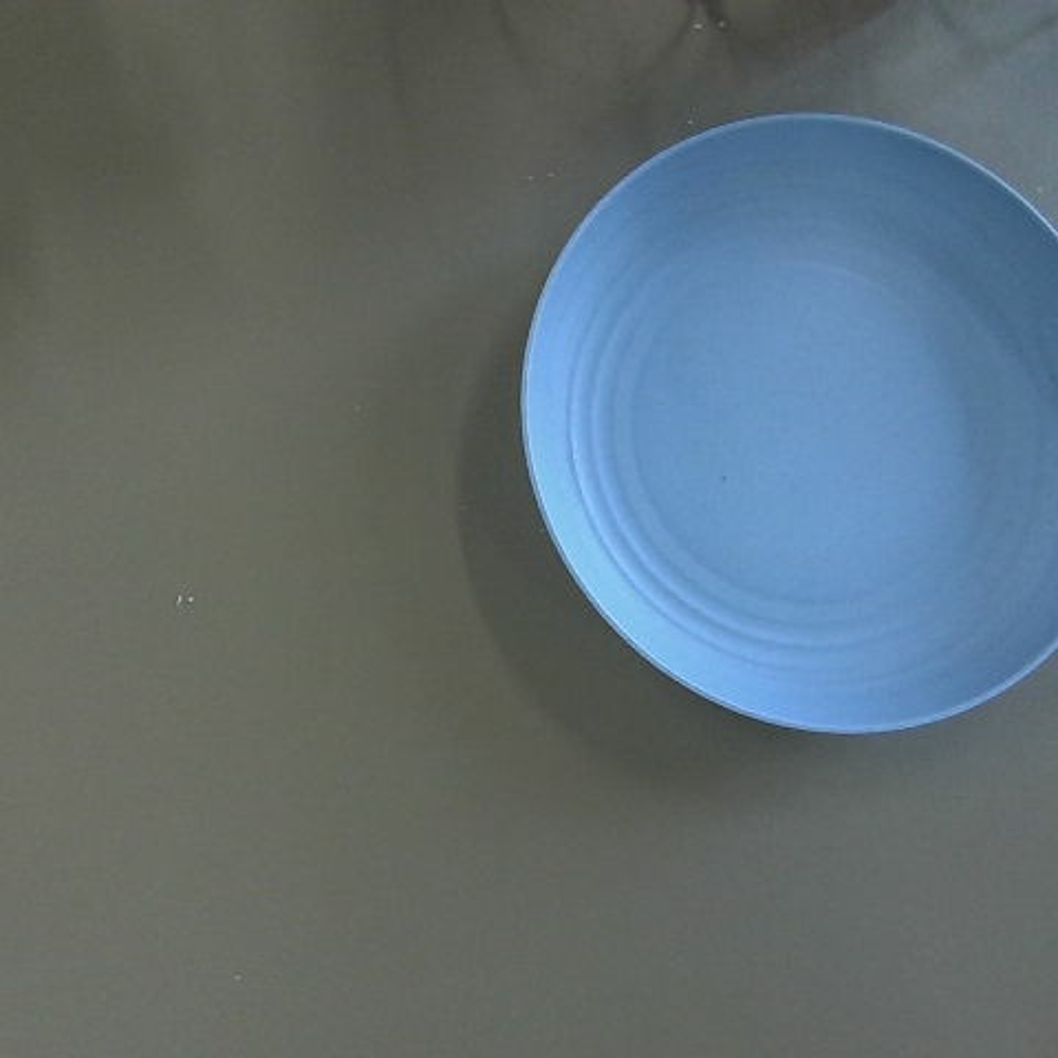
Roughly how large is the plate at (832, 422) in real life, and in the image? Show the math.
Real size: about 22.7 cm
Edges: (604, 197), (1056, 649)
Apparent size = sqrt((1056 - 604)^2 + (649 - 197)^2) = 639 px
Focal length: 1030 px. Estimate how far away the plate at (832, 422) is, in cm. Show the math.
Distance from the camera = focal length * real size / apparent size = 1030 * 22.7 / 639 = 36.6 cm
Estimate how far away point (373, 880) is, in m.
0.357
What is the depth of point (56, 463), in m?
0.367
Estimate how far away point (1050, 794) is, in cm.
37.9
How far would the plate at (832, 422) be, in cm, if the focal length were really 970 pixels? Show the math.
Distance from the camera = focal length * real size / apparent size = 970 * 22.7 / 639 = 34.5 cm
